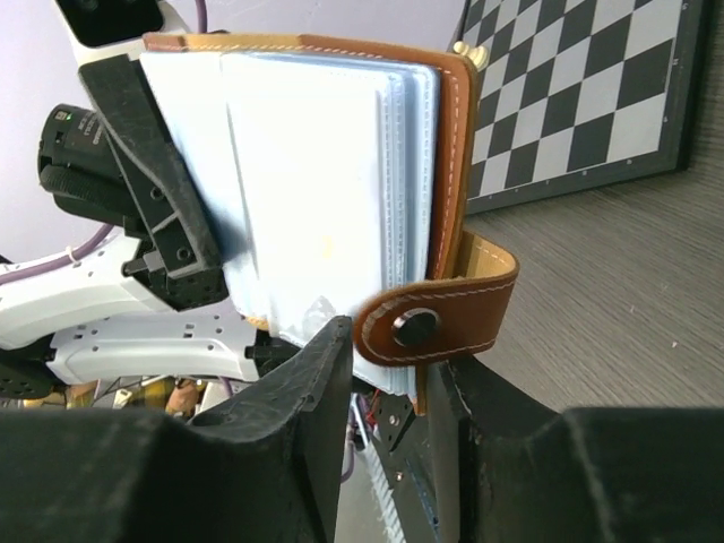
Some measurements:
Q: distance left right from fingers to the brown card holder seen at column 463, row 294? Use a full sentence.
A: The left-right offset of the brown card holder seen at column 463, row 294 with respect to the end effector is 17 mm right.
